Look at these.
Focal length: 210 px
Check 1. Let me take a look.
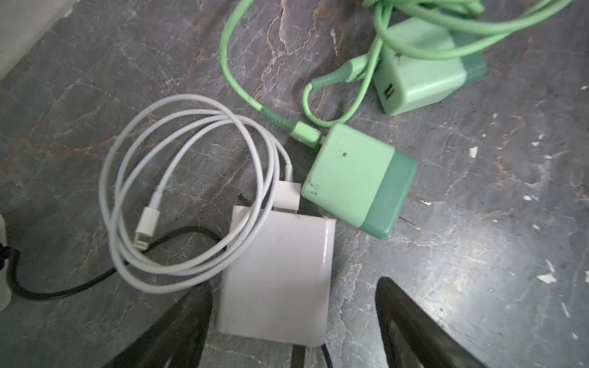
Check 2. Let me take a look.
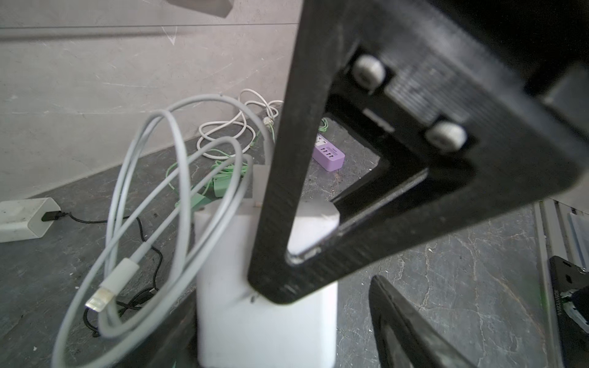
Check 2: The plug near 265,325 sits 2.8 centimeters from the gripper's fingertips.
